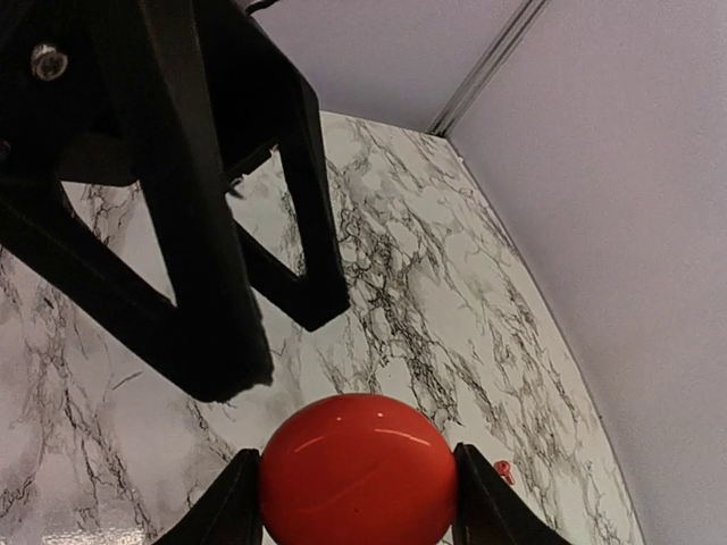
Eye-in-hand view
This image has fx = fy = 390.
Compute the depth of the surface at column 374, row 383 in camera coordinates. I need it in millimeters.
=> 361mm
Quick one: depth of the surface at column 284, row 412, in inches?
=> 12.0in
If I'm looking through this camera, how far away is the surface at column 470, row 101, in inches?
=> 29.1in
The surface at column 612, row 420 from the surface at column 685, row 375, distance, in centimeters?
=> 14.0cm
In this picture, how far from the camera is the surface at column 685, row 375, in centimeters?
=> 40.0cm
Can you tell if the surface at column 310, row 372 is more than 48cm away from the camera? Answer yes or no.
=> no
